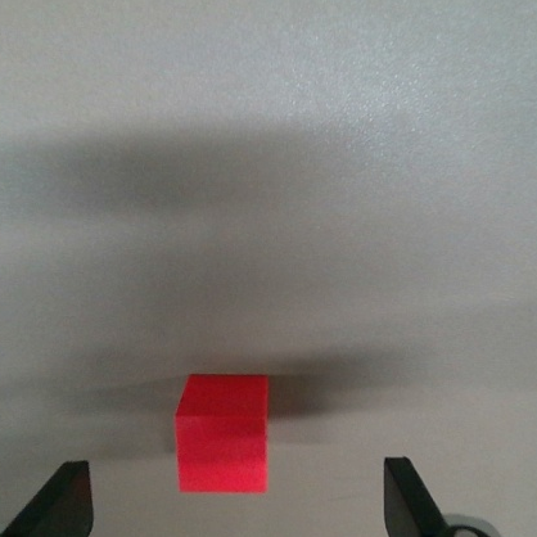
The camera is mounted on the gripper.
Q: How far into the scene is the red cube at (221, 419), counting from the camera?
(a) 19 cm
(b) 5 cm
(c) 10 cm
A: (a) 19 cm
